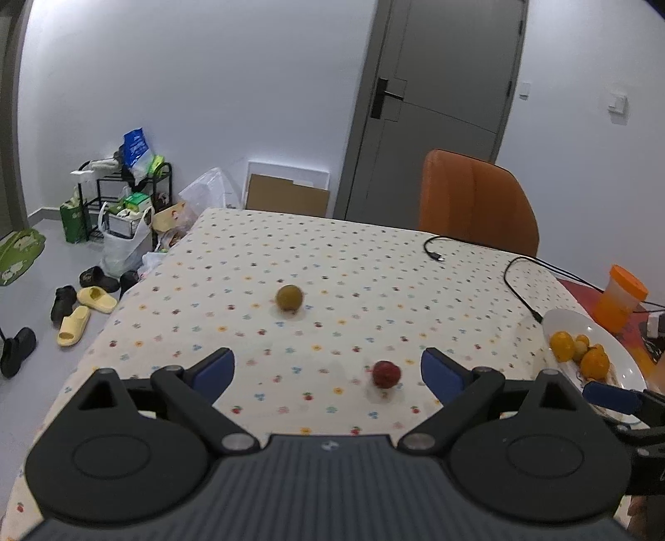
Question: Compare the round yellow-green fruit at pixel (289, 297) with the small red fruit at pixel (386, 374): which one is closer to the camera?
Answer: the small red fruit

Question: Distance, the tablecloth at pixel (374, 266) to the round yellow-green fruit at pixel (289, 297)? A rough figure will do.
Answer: 16 cm

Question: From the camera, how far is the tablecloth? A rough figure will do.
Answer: 43 cm

